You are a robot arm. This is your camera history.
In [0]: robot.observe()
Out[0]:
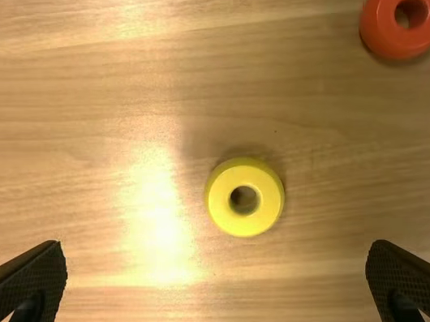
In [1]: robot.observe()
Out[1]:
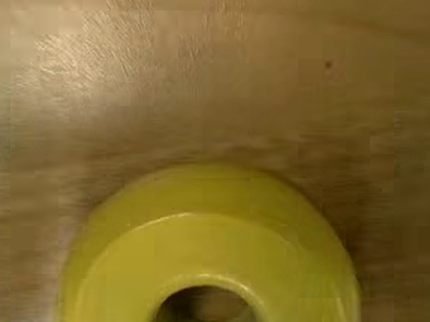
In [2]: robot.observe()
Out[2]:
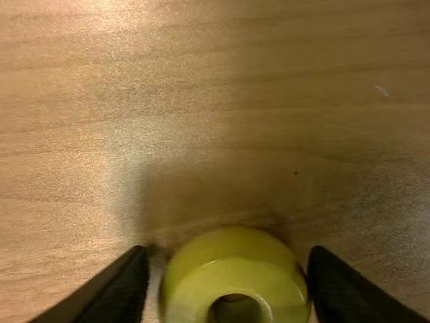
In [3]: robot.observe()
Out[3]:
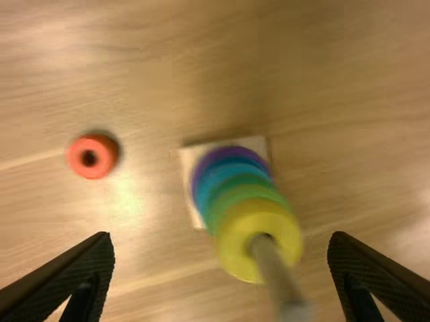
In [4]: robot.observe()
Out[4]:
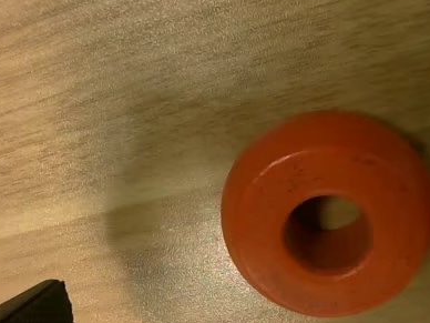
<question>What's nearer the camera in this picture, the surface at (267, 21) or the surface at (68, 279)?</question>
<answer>the surface at (267, 21)</answer>
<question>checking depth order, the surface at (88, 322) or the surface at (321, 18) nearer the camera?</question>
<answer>the surface at (321, 18)</answer>
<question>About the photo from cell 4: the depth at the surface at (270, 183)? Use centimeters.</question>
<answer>8.0 centimeters</answer>
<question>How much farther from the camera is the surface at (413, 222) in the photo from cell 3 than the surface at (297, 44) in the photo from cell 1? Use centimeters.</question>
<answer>22.0 centimeters</answer>
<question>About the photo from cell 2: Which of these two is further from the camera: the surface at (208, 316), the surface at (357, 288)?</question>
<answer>the surface at (208, 316)</answer>
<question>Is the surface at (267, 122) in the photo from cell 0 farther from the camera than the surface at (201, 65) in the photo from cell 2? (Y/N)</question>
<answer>Y</answer>
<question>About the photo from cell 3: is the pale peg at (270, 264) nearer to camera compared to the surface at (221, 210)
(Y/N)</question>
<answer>Y</answer>
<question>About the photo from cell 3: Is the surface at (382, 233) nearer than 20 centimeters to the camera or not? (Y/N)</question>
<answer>N</answer>
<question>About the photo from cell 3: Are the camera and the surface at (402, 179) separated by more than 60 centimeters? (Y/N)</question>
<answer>N</answer>
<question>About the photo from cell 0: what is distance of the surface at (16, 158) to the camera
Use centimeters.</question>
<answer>21.0 centimeters</answer>
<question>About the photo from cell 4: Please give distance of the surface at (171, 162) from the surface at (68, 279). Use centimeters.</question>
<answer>4.6 centimeters</answer>
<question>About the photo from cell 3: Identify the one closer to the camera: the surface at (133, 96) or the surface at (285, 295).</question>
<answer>the surface at (285, 295)</answer>
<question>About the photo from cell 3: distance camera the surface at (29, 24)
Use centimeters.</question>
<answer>23.0 centimeters</answer>
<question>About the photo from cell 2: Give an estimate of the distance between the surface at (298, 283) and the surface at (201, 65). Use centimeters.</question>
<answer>7.1 centimeters</answer>
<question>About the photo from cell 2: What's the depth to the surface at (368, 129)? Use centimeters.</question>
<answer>9.0 centimeters</answer>
